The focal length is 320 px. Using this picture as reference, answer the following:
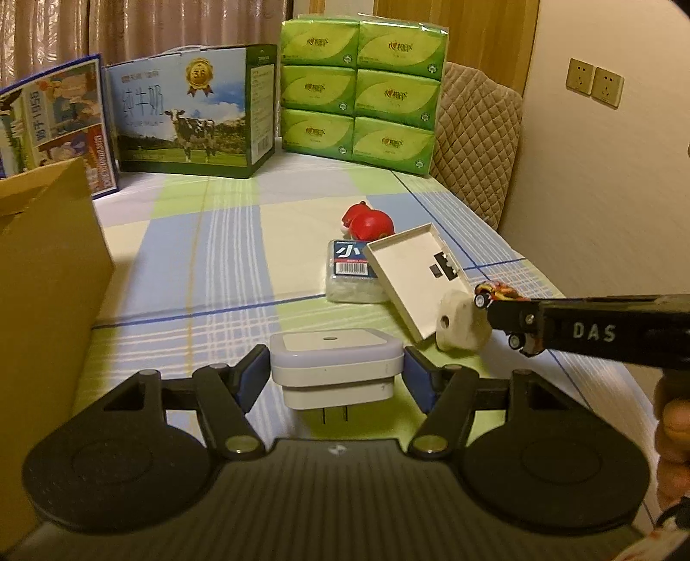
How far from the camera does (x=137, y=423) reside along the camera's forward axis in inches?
2.30

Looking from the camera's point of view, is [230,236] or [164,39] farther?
[164,39]

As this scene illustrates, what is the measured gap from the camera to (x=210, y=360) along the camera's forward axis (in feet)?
0.726

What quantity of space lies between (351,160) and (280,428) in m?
0.450

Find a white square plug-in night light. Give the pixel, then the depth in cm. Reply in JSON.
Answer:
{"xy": [337, 360], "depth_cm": 12.7}

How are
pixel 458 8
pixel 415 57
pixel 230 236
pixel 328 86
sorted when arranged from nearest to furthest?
pixel 230 236
pixel 415 57
pixel 328 86
pixel 458 8

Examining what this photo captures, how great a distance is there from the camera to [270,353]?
5.03 inches

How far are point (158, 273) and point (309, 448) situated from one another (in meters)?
0.287

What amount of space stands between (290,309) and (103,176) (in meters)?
0.380

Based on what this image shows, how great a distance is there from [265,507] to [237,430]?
24 mm

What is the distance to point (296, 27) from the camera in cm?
39.7

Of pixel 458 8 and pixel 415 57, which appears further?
pixel 458 8

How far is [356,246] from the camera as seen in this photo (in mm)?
290

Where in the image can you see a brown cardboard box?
(48,276)

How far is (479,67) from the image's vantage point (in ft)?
2.045

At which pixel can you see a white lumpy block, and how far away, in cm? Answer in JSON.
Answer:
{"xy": [459, 326], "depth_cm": 22.2}

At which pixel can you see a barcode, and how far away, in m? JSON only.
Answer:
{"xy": [352, 272], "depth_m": 0.266}

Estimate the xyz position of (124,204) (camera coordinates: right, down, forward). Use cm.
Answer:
(-30.7, -10.0, 38.3)

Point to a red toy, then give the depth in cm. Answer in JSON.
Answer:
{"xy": [371, 222], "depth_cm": 31.0}

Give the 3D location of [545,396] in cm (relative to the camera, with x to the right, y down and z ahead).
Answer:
(6.0, 3.6, 7.4)

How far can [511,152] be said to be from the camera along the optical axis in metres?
0.727

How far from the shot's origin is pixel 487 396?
8.6cm
